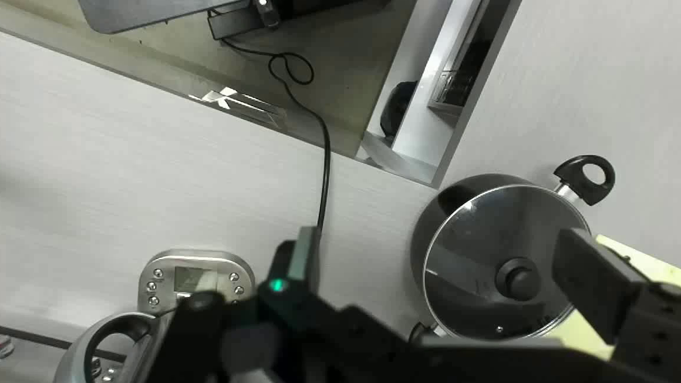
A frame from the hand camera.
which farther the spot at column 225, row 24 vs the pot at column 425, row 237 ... the spot at column 225, row 24
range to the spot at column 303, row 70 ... 155.8 centimeters
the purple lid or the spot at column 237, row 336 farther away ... can't see any purple lid
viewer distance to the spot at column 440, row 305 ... 65.8 centimeters
